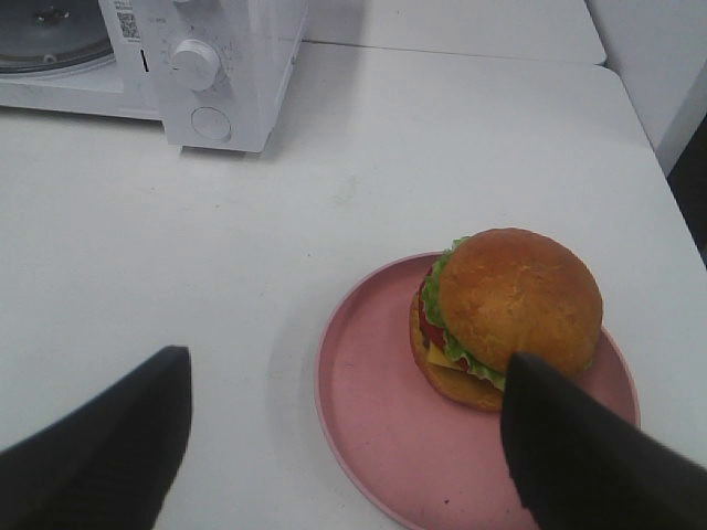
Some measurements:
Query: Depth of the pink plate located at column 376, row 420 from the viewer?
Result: That's 0.35 m.
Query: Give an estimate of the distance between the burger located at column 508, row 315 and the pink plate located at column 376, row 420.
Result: That's roughly 0.11 m.
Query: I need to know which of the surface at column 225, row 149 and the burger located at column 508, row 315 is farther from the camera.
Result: The surface at column 225, row 149, it's more distant.
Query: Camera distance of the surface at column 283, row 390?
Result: About 0.37 m from the camera.
